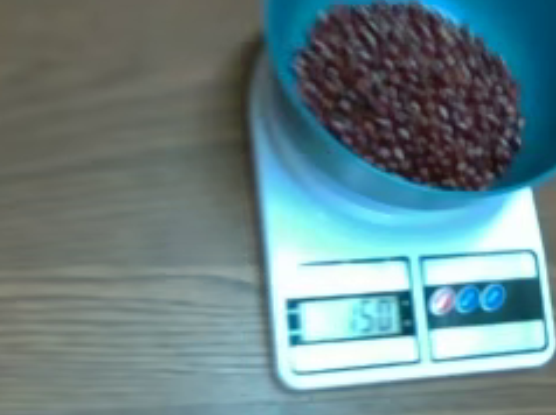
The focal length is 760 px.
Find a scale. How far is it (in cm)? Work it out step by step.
Location: (405, 287)
Edge pixels: (263, 227), (534, 198)
Apparent size = √((534 − 263)² + (227 − 198)²) = 273 px
Actual size ≈ 15.3 cm
Distance from the camera = focal length × actual size / apparent size = 760 × 15.3 / 273 = 42.6 cm
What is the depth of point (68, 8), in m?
0.425
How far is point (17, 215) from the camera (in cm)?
38.6
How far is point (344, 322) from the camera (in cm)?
38.7
